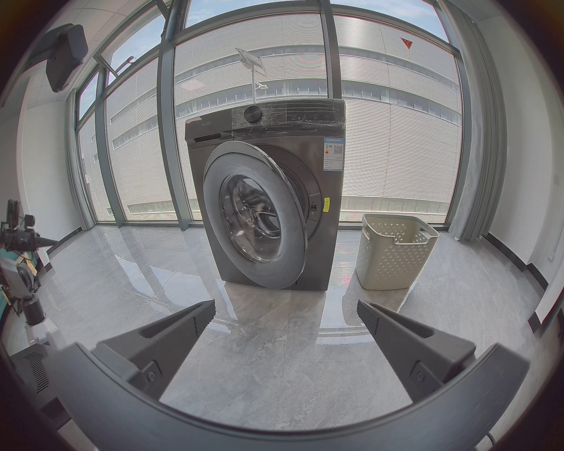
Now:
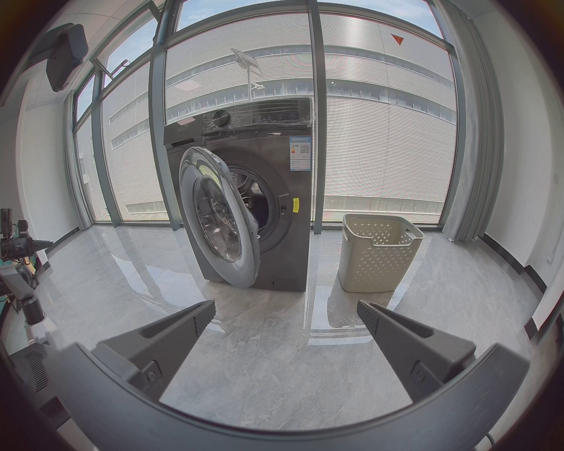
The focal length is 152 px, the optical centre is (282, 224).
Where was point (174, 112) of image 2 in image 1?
[183, 110]
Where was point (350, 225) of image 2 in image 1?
[370, 224]
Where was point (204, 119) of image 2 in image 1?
[232, 115]
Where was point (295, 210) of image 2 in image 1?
[325, 210]
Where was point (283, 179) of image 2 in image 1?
[315, 179]
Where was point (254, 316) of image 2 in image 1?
[278, 317]
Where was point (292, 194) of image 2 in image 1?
[323, 194]
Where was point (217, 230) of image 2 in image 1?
[241, 230]
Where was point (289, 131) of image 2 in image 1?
[323, 131]
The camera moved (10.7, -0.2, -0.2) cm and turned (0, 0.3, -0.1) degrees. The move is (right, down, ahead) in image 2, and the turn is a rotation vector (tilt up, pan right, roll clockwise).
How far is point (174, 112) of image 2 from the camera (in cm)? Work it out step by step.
In image 1: (183, 110)
Lens distortion: too large to triangulate
Estimated depth ~ 106.0 cm
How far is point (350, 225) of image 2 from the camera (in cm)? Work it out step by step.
In image 1: (370, 224)
Lens distortion: too large to triangulate
Estimated depth ~ 80.7 cm
